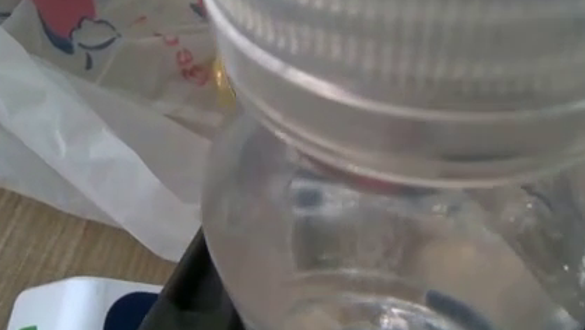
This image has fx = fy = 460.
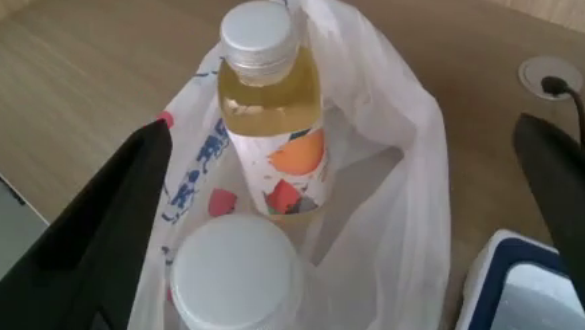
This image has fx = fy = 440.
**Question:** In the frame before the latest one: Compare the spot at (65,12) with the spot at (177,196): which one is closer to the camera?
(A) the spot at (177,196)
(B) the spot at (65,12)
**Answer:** A

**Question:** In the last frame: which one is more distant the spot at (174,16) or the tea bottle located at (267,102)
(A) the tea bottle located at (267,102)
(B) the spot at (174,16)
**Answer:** B

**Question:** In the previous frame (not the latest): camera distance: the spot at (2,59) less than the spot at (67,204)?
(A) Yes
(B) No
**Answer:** A

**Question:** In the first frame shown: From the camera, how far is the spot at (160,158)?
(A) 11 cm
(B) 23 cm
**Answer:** B

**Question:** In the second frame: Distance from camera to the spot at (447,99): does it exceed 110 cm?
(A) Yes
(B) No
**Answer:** B

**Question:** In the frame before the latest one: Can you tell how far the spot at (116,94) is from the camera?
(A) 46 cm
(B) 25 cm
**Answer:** B

